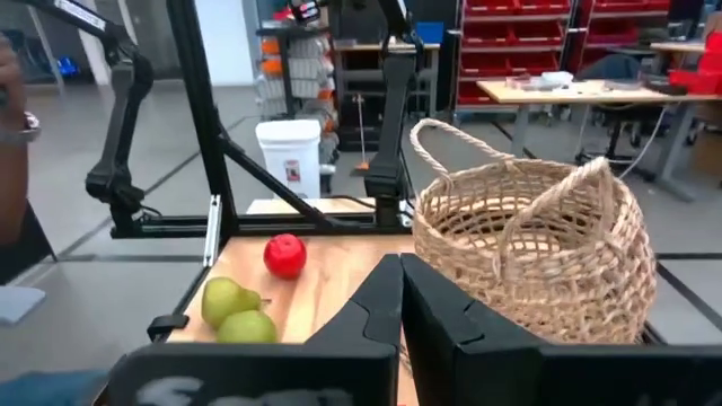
**Question:** Measure the point at (77, 90) to the point at (646, 186), straight line.
(A) 728.7 centimeters (B) 1039.8 centimeters
**Answer:** A

**Question:** How far are the point at (234, 285) and the point at (131, 236) from each other?
(A) 20.9 centimeters (B) 41.6 centimeters (C) 82.5 centimeters (D) 163.8 centimeters
**Answer:** B

**Question:** Depth to the point at (77, 90), please.
(A) 551.0 centimeters (B) 854.8 centimeters
**Answer:** A

**Question:** From where this photo was taken, how far away is the point at (698, 131)?
(A) 604.1 centimeters (B) 203.6 centimeters (C) 292.6 centimeters (D) 420.4 centimeters
**Answer:** C

**Question:** Please tell me whether the point at (610, 338) or the point at (332, 312) is farther from the camera.
(A) the point at (610, 338) (B) the point at (332, 312)
**Answer:** B

**Question:** How far from the camera would you say the point at (646, 186) is?
(A) 177.2 centimeters (B) 435.3 centimeters (C) 277.7 centimeters
**Answer:** C

**Question:** is the point at (234, 285) nearer to camera compared to the point at (131, 236)
(A) No (B) Yes
**Answer:** B

**Question:** Say how far the point at (698, 131) is from the point at (610, 338).
(A) 773.8 centimeters (B) 167.3 centimeters (C) 359.8 centimeters
**Answer:** C

